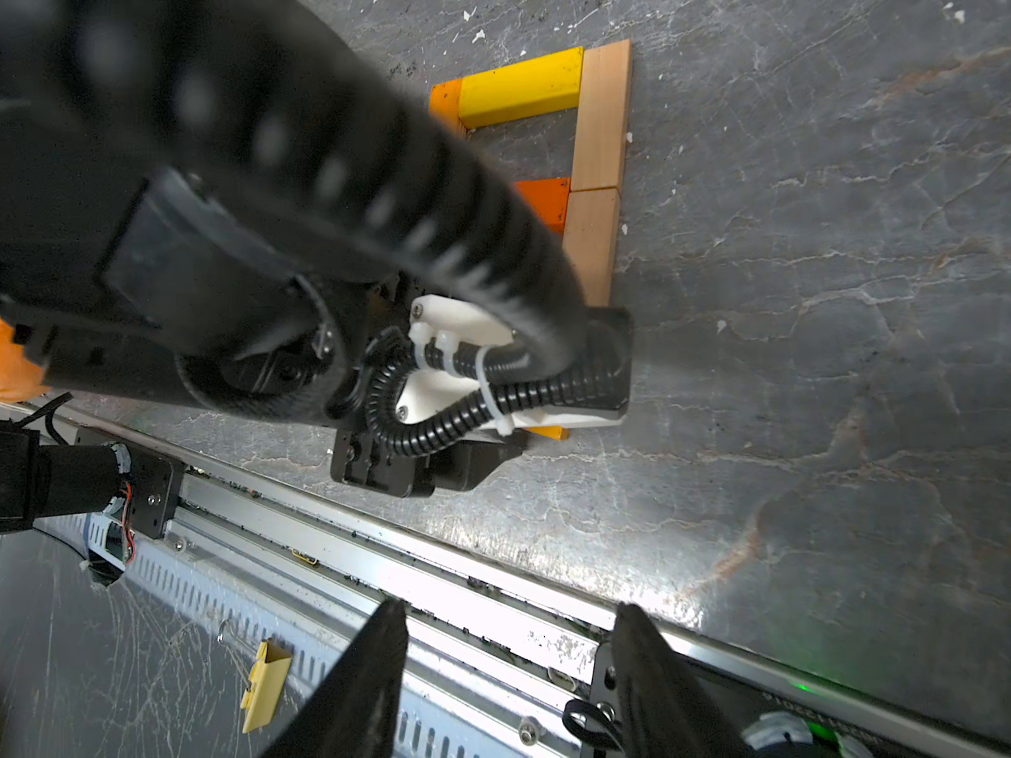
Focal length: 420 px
Input: What is the longest measurement of the yellow block near column 530, row 88?
Output: 89 millimetres
